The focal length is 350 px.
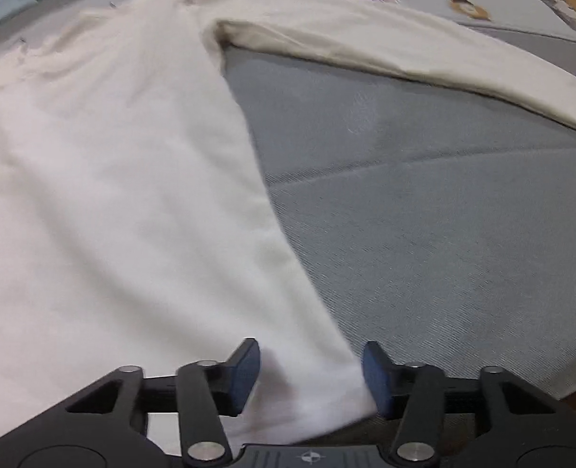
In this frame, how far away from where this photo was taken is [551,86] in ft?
0.899

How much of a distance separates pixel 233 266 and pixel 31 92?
0.342 m

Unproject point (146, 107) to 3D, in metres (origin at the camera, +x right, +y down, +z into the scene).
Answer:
(-0.121, -0.108, 0.272)

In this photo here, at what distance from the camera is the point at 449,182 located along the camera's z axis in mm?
225

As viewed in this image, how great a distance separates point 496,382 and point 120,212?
0.231 meters

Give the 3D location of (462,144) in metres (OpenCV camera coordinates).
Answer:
(0.130, -0.070, 0.240)

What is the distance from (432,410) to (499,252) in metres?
0.171

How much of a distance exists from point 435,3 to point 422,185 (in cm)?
30.9

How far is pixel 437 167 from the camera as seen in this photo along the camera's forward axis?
23.1 centimetres

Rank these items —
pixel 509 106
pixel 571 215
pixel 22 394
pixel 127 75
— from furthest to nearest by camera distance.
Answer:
pixel 127 75, pixel 509 106, pixel 571 215, pixel 22 394

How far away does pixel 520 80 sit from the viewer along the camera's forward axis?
0.899ft

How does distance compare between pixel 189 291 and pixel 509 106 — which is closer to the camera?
pixel 189 291

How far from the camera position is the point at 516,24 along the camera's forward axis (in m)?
0.341

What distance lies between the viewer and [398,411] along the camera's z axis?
0.083 metres

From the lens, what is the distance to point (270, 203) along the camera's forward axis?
0.728 feet

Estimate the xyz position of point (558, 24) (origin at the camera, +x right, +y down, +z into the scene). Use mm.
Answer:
(404, -340, 357)

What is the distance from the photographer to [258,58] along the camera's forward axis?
297mm

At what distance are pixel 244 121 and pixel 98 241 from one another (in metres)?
0.135

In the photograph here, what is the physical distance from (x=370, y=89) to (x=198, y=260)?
0.623ft

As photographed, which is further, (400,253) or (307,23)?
(307,23)

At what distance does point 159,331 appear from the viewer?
184mm

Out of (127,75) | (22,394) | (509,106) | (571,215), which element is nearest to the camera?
(22,394)

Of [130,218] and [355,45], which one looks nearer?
[130,218]
